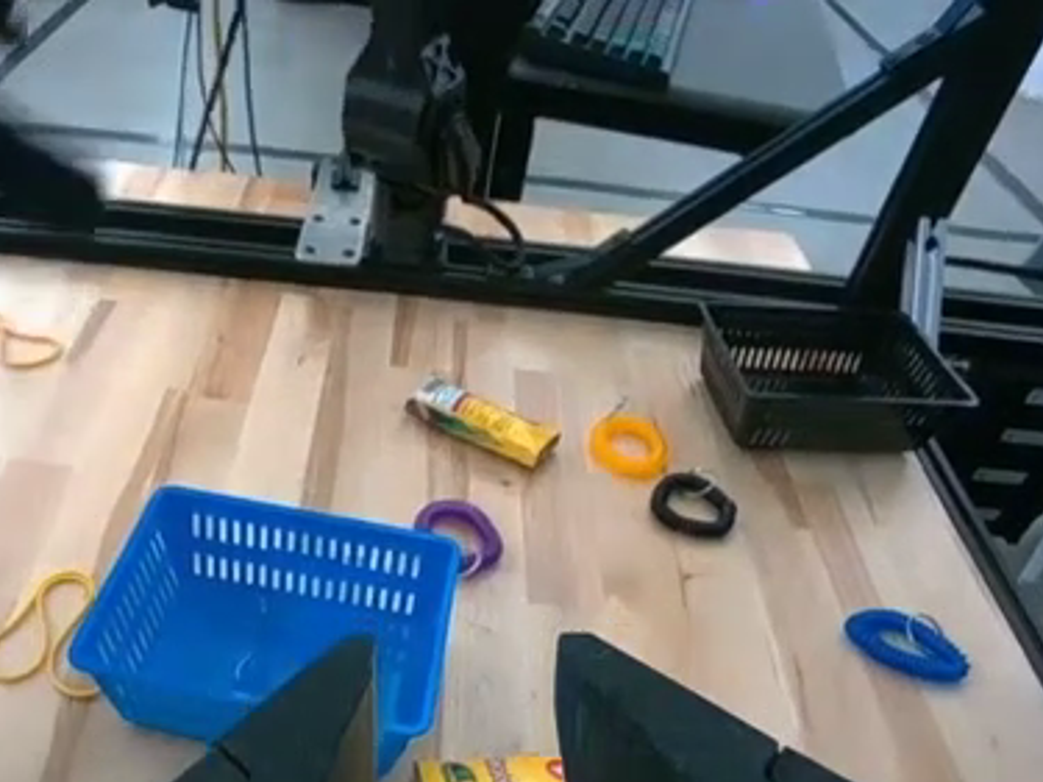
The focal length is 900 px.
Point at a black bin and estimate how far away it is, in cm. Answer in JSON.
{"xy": [782, 360], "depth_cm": 67.4}
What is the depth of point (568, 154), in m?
2.69
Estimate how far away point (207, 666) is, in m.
0.44
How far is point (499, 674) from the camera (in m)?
0.45
